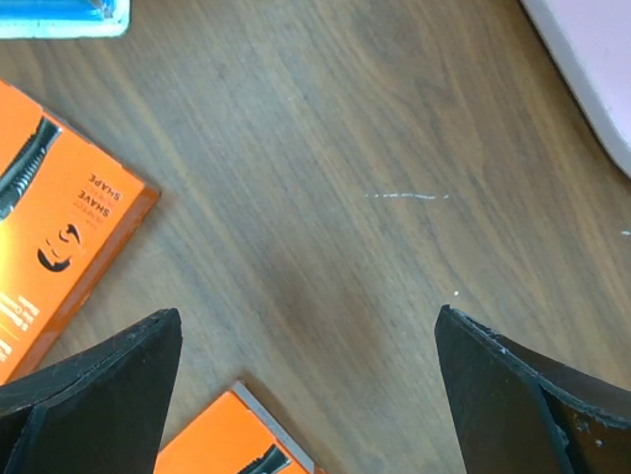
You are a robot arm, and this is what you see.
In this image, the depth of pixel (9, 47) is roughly 10.7 inches.
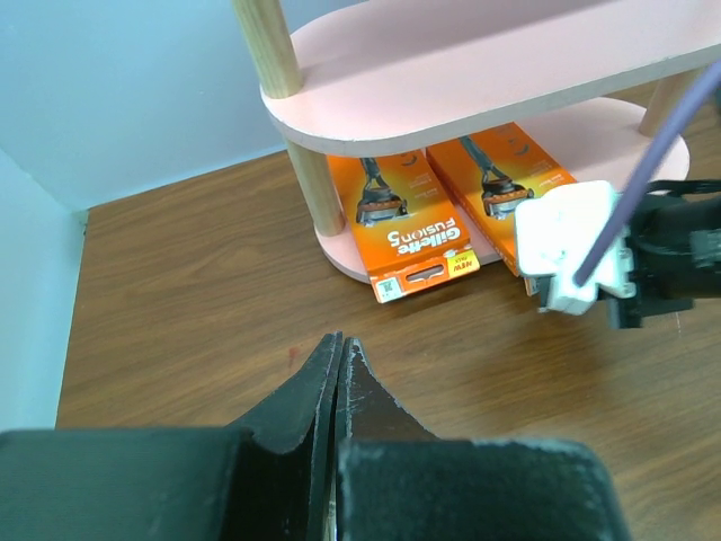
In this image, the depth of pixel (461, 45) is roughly 12.7 inches.
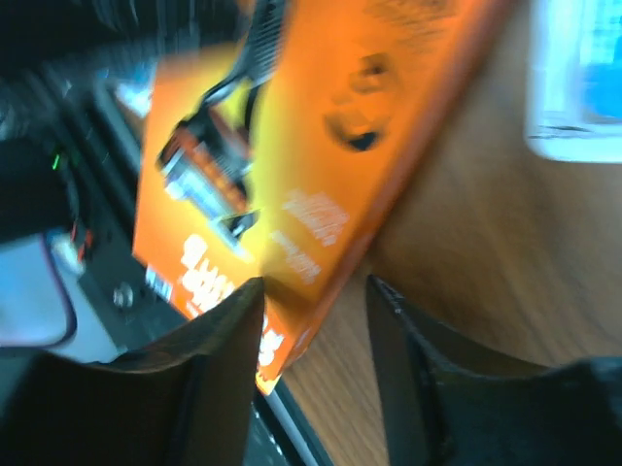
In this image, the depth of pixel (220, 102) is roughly 5.1 inches.
